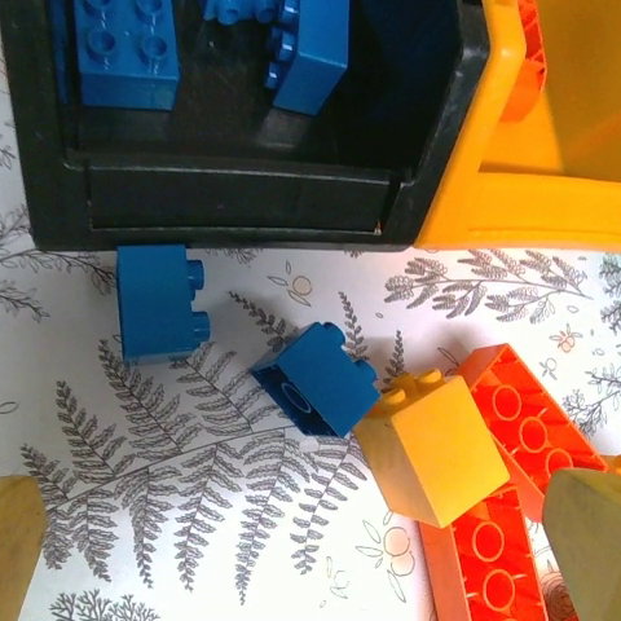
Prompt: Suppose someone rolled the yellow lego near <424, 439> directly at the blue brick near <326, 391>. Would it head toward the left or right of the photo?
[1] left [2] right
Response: 1

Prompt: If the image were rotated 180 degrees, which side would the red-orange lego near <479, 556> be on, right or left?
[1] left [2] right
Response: 1

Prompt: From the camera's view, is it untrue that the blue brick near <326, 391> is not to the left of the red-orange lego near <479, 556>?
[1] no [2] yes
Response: 2

